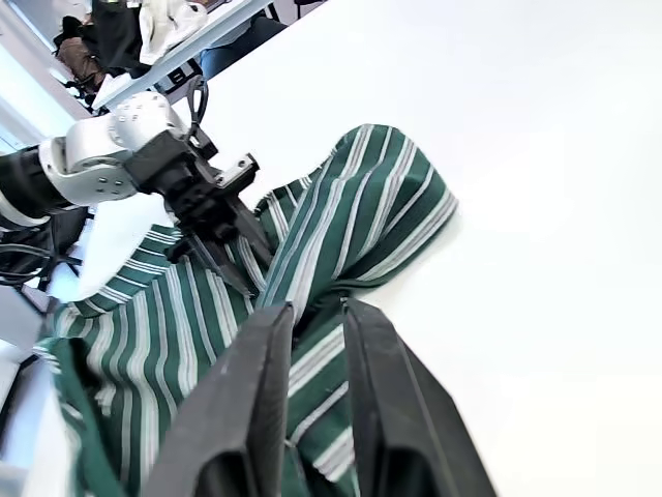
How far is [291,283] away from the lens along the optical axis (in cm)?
18.9

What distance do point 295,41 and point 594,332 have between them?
610mm

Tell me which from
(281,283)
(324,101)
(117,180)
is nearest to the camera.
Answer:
(281,283)

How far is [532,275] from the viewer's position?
0.564 ft

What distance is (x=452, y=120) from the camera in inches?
10.58

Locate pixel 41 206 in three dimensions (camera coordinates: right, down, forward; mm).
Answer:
(-258, -57, 281)

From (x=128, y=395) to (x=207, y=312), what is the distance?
7.8 cm

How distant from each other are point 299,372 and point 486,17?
42.4 cm

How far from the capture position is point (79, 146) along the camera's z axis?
266mm

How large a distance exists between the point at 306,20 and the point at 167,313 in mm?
603

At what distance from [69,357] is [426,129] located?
35.8 cm

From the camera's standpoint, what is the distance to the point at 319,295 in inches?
7.44

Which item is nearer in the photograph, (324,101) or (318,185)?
(318,185)

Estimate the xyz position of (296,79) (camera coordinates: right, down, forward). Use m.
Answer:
(-0.047, -0.276, 0.455)

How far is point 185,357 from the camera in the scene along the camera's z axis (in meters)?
0.228

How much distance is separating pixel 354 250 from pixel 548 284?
0.347ft

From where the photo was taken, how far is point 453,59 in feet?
1.069

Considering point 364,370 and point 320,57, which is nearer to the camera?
point 364,370

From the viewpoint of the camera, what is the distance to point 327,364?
175 mm

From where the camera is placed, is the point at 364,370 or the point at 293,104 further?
the point at 293,104

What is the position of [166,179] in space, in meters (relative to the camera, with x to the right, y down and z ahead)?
(-0.118, -0.066, 0.229)

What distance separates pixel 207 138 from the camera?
27.0 cm

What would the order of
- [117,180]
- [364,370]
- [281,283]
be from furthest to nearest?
[117,180] → [281,283] → [364,370]
